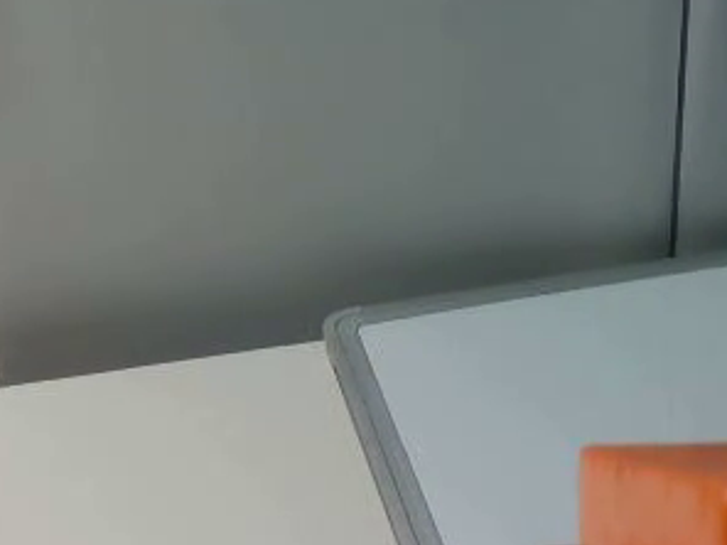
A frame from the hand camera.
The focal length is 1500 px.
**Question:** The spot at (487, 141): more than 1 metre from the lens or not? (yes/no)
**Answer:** no

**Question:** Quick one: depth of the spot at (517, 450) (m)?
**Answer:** 0.718 metres

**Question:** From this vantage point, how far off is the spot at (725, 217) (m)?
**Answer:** 0.883 metres

